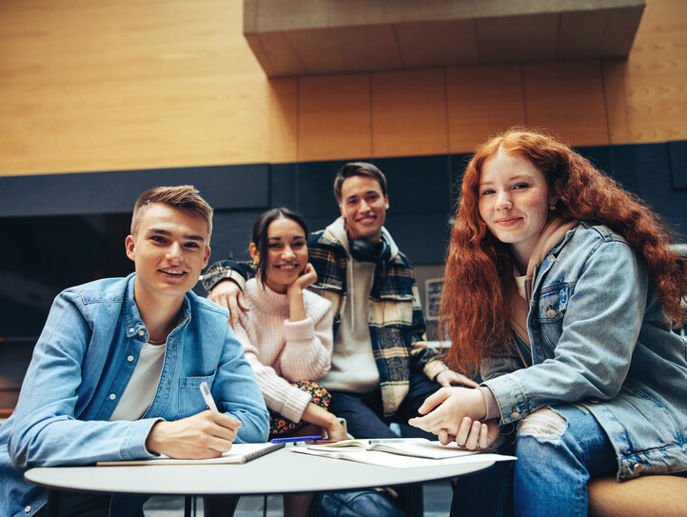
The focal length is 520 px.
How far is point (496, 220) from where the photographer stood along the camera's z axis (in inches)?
54.5

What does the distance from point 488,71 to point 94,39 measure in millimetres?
3421

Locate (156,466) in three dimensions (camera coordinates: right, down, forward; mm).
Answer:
(-334, 371, 932)

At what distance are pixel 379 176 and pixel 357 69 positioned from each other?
7.01ft

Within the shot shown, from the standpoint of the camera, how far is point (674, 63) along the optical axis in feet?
13.2

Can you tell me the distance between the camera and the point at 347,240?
2.29m

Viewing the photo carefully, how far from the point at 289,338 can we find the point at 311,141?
8.69ft

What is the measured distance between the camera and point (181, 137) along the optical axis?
434 cm

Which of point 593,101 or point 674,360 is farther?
point 593,101

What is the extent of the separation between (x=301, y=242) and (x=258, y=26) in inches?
89.1

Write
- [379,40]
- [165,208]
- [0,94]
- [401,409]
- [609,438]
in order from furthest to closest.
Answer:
[0,94], [379,40], [401,409], [165,208], [609,438]

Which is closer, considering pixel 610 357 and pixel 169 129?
pixel 610 357

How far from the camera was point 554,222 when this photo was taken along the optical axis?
4.41 ft

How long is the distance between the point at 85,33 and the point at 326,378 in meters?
4.23

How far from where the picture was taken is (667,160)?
3.85 m

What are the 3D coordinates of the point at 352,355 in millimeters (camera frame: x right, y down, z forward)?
(37, 393, 2111)

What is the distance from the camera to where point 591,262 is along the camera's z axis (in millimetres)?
1159

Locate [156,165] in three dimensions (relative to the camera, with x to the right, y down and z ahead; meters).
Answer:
(-1.55, -0.77, 4.31)

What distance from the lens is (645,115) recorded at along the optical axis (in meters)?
3.97

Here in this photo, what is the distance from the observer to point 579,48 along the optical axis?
388 cm

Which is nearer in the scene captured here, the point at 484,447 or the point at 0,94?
the point at 484,447

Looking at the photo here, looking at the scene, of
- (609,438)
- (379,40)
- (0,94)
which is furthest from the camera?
(0,94)

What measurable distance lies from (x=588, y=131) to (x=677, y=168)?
67cm
